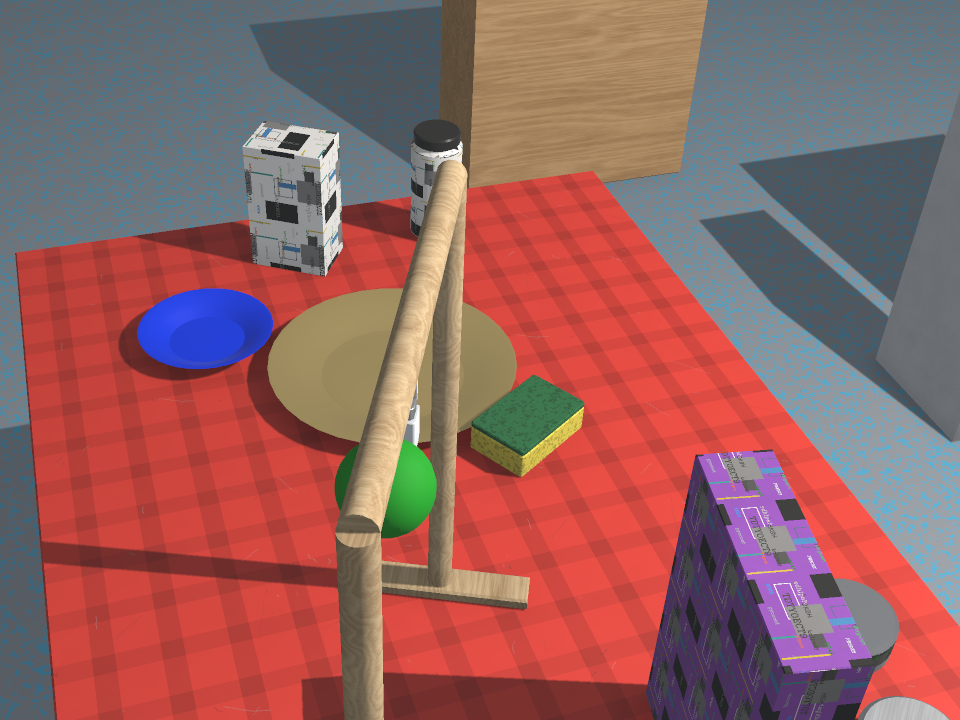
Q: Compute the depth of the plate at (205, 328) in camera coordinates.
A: It's roughly 136cm from the lens.
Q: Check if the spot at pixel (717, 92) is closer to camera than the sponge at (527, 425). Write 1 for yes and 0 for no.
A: 0
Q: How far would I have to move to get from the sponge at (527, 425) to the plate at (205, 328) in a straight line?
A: Best guess: 40cm.
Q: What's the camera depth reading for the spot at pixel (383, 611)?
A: I'd say 107cm.
